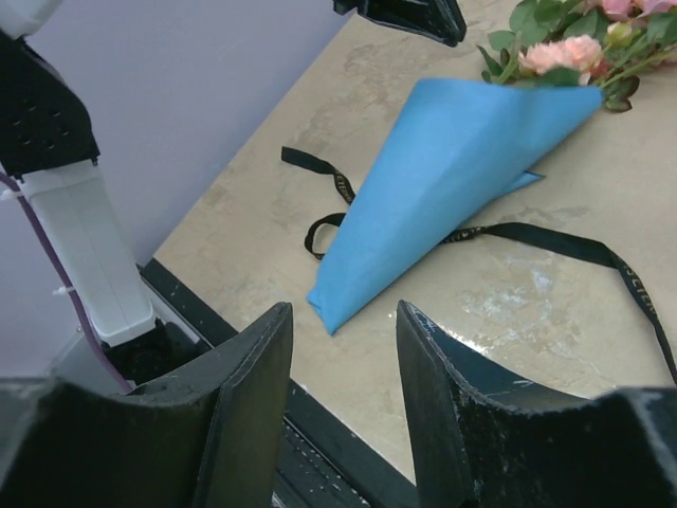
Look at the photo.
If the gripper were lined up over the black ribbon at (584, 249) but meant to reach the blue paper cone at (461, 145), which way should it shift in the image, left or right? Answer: left
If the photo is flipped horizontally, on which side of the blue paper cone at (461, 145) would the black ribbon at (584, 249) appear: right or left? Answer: left
